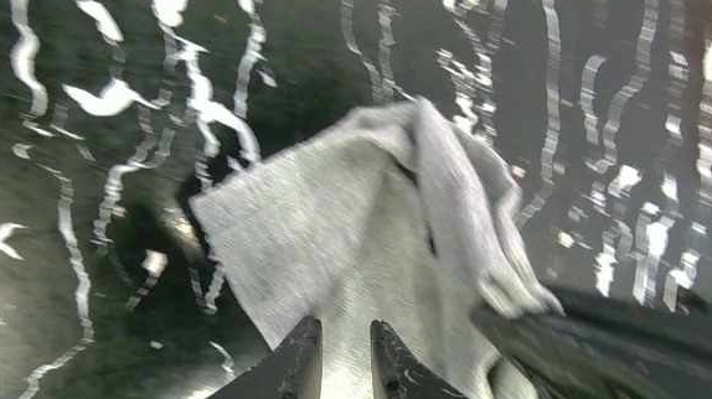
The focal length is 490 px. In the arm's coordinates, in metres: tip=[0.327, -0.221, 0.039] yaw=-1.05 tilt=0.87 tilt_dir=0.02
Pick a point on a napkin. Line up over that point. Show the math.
Napkin: pixel (330, 231)
Where the gripper would land: (312, 317)
Gap right in the picture ≈ 0.006 m
Gap up in the picture ≈ 0.030 m
Picture right, in the arm's axes = (cos(yaw), sin(yaw)) = (cos(-1.05), sin(-1.05)) = (0.498, -0.867)
Picture up, in the arm's axes = (-sin(yaw), cos(yaw)) = (0.867, 0.498)
Move = gap right · picture right + gap up · picture up = 0.006 · (0.498, -0.867) + 0.030 · (0.867, 0.498) = (0.029, 0.010) m
New position = tip + move = (0.327, -0.221) + (0.029, 0.010) = (0.356, -0.211) m
Distance to move = √(0.029² + 0.010²) = 0.031 m
Lined up before the move (within 0.02 m)? 0.031 ≥ 0.02, so no
